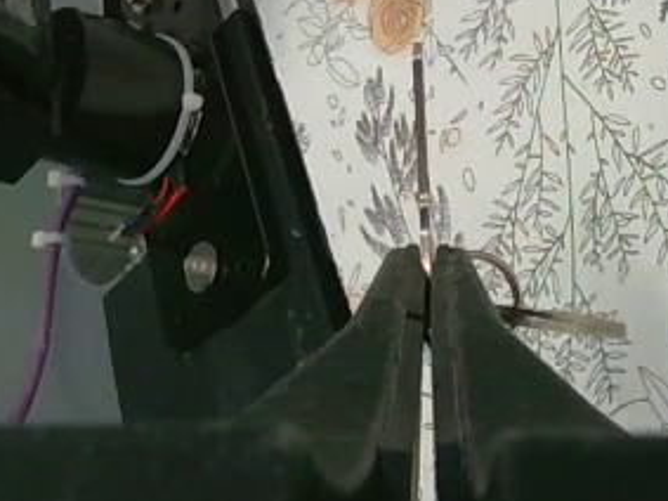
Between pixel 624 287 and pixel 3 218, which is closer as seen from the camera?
pixel 624 287

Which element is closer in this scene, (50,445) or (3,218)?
(50,445)

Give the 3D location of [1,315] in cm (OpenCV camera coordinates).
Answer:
(-17.2, 3.2, 51.2)

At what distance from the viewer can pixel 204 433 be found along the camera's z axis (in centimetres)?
3.6

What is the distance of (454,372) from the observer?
93mm

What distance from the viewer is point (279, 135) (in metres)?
0.359

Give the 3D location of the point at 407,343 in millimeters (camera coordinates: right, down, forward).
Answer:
(8, 10, 104)

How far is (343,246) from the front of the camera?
325 mm

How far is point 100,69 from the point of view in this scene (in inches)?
14.03

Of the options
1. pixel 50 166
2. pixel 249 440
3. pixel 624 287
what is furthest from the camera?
pixel 50 166

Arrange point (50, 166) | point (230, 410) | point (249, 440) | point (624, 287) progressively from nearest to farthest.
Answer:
point (249, 440)
point (624, 287)
point (230, 410)
point (50, 166)

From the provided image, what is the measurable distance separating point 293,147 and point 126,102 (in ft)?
0.222

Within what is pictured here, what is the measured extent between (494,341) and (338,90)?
0.813 ft

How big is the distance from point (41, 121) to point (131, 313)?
0.112 metres

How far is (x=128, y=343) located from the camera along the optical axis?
0.415 meters

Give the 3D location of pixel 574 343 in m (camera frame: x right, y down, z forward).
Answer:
(0.066, 0.025, 0.252)

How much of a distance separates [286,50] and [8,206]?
0.232 meters

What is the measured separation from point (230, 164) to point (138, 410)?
0.360 ft

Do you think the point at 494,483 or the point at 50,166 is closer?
the point at 494,483

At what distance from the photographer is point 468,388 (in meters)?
0.089

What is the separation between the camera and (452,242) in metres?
0.290

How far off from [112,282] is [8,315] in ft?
0.332

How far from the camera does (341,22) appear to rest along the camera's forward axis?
0.345 metres
